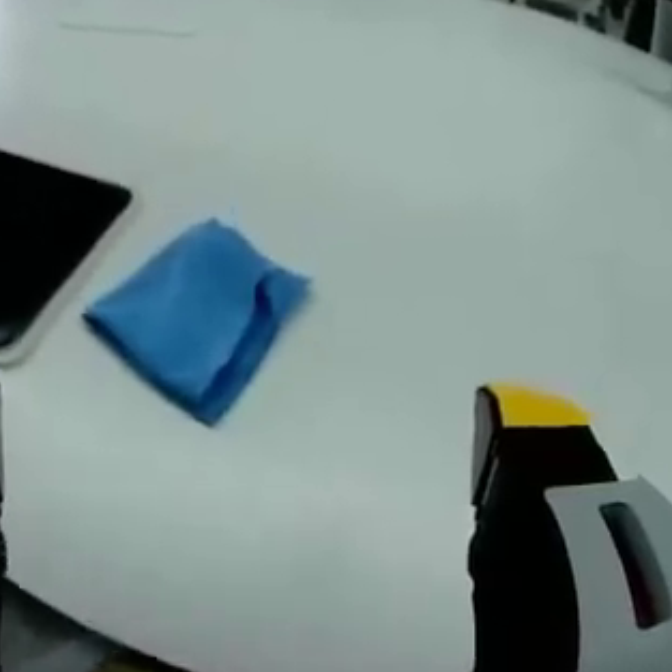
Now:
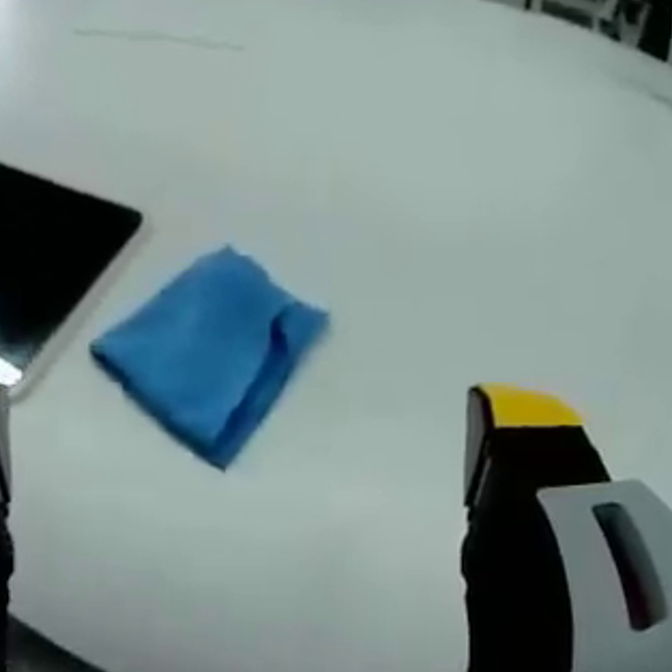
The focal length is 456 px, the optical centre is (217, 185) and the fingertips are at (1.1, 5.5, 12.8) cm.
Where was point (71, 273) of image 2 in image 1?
[64, 247]
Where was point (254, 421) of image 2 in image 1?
[241, 381]
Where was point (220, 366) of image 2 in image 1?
[206, 327]
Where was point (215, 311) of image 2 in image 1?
[201, 278]
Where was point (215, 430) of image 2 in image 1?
[202, 387]
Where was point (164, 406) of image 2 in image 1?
[153, 367]
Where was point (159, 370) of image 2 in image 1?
[149, 333]
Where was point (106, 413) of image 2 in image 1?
[97, 375]
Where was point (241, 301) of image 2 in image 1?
[226, 268]
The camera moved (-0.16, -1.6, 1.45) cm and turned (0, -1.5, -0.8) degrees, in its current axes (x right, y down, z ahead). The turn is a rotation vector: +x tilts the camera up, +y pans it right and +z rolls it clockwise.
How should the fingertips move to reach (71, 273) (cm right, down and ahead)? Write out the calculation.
Same point in image 1: (64, 247)
Lens distortion: small
With the camera's turn undone = (64, 247) rotated by (0, 1.5, 0.8) degrees = (76, 244)
Shift in y = 244 - 273 = -29 px
Pixels from centre = 244 - 185 = 59 px
Depth = (focal length * move down - pixels from centre * move ahead) / shift = (456 * (-1.6) - 59 * 1.45) / (-29) = (-729.6 - 85.55) / (-29) = -815.15 / (-29) = 28.1 cm
Right of the camera ~ -9.5 cm
Down from the camera ~ 5.7 cm
Offset = (right, down, depth) - fingertips = (-9.5, 5.7, 28.1) - (1.1, 5.5, 12.8) = (-10.6, 0.2, 15.3) cm
Would the fingertips close on that exact spot? no
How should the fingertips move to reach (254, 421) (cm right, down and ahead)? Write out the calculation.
Same point in image 1: (241, 381)
Lens distortion: too large to triangulate
Depth by eye ~ 20.2 cm
Right of the camera ~ 1.8 cm
Down from the camera ~ 11.6 cm
Offset = (right, down, depth) - fingertips = (1.8, 11.6, 20.2) - (1.1, 5.5, 12.8) = (0.7, 6.1, 7.4) cm
Would the fingertips close on that exact spot? no
